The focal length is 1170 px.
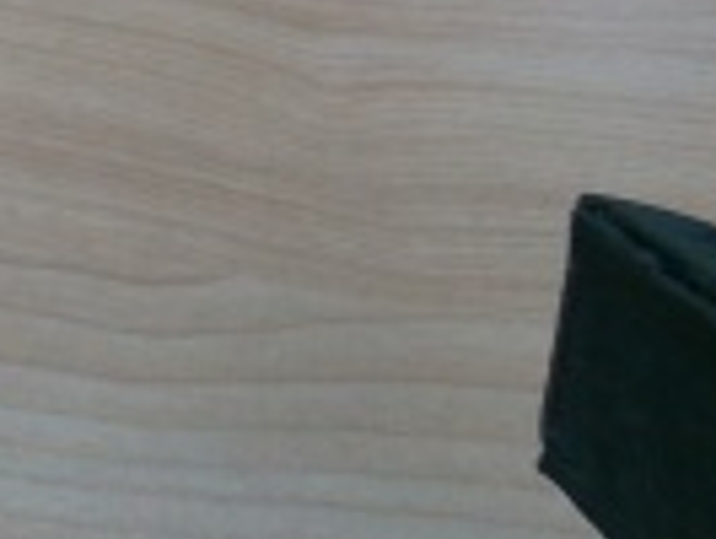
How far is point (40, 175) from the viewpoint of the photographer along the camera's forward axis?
0.201 meters

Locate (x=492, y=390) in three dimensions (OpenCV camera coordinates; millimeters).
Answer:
(19, 18, 192)

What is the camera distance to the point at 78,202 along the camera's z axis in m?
0.199

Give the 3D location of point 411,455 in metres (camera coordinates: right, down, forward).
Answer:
(0.007, 0.027, 0.183)

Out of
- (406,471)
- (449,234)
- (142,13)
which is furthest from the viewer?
(142,13)

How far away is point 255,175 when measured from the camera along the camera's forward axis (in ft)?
0.686

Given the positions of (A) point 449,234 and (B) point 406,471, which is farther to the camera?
(A) point 449,234

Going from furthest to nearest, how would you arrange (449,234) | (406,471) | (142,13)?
(142,13) > (449,234) > (406,471)

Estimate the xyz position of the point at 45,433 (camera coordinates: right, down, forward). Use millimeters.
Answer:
(-46, 25, 172)

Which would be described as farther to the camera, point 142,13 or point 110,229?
point 142,13

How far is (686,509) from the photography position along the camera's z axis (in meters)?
0.089

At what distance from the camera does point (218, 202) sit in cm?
20.4

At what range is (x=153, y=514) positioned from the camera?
169 mm

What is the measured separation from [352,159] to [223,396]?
55mm

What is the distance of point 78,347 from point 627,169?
0.104 meters

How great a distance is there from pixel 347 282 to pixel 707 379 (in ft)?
0.380

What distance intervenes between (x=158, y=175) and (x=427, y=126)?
51mm

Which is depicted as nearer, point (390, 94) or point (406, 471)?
point (406, 471)

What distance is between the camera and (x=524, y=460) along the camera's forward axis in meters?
0.186

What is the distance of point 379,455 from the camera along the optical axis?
0.182 m

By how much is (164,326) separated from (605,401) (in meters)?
0.103

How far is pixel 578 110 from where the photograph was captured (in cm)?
23.2
